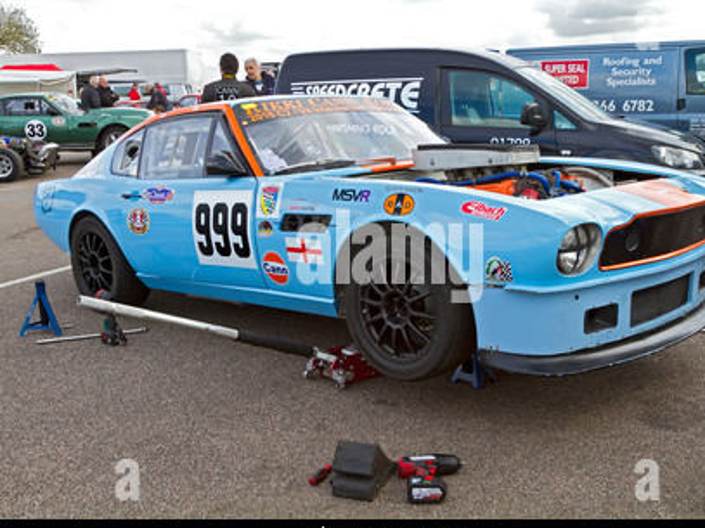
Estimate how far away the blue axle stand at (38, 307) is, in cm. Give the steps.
Endpoints: (40, 280), (40, 330)
Actual size ≈ 30.9 cm
Apparent size = 330 - 280 = 50 px
Focal length ≈ 790 px
Depth = focal length × actual size / apparent size = 790 × 30.9 / 50 = 488.2 cm
